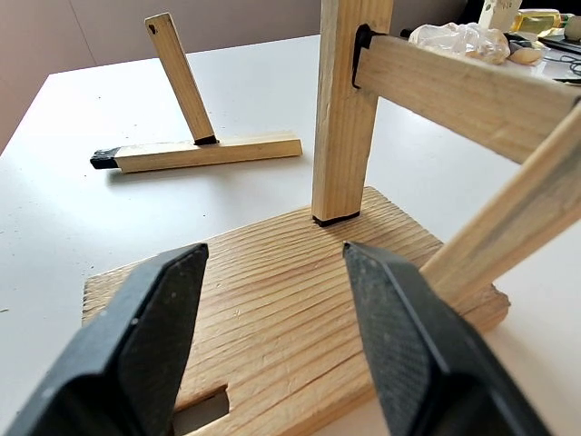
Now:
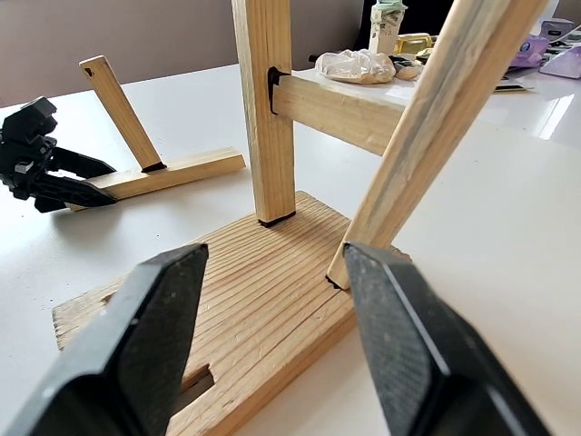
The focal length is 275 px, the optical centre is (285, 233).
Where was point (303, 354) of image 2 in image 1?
[342, 403]
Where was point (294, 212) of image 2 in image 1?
[358, 212]
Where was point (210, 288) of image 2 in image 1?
[244, 289]
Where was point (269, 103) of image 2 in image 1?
[351, 72]
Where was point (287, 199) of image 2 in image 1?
[352, 196]
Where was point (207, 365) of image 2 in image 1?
[225, 386]
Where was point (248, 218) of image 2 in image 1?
[302, 212]
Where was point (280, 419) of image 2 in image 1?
out of view
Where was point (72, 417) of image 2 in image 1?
on the gripper
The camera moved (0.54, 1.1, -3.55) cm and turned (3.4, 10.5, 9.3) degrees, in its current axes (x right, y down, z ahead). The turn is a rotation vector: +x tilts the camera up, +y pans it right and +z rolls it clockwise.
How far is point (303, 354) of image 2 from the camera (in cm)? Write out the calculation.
Same point in image 1: (342, 403)
Lens distortion: small
Corrected for the turn = (342, 403) rotated by (-3.4, -10.5, -9.3) degrees = (320, 413)
Parallax in y = 413 − 354 = 59 px
Pixels from centre = 413 − 233 = 180 px
Depth = (focal length × move down − pixels from centre × move ahead) / parallax = (275 × 1.1 − 180 × (-3.55)) / 59 = (302.5 − (-639)) / 59 = 941.5 / 59 = 16.0 cm
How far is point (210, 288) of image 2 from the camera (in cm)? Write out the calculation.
Same point in image 1: (244, 289)
Lens distortion: small
Corrected for the turn = (244, 289) rotated by (-3.4, -10.5, -9.3) degrees = (201, 320)
Parallax in y = 320 − 288 = 32 px
Pixels from centre = 320 − 233 = 87 px
Depth = (focal length × move down − pixels from centre × move ahead) / parallax = (275 × 1.1 − 87 × (-3.55)) / 32 = (302.5 − (-308.85)) / 32 = 611.35 / 32 = 19.1 cm
